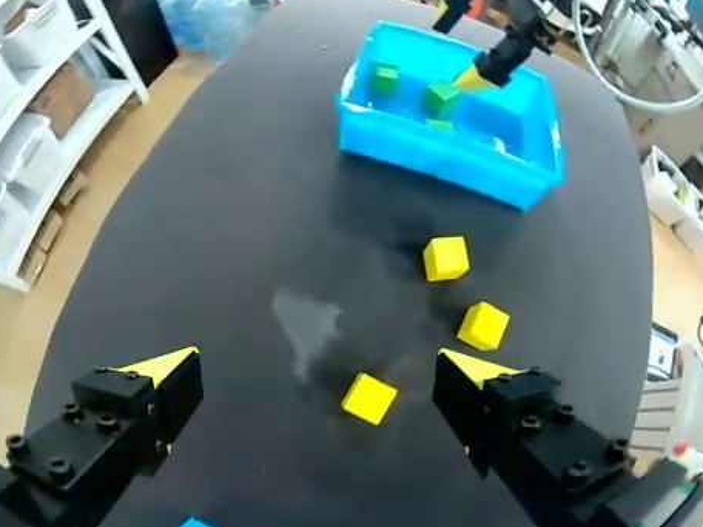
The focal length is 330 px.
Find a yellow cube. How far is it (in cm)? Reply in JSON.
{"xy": [447, 261], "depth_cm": 25.5}
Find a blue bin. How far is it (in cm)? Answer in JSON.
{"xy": [503, 153], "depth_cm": 24.2}
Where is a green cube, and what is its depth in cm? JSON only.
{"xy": [441, 97], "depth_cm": 31.9}
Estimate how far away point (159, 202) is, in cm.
32.2
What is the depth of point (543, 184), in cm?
24.9
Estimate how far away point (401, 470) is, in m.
0.216
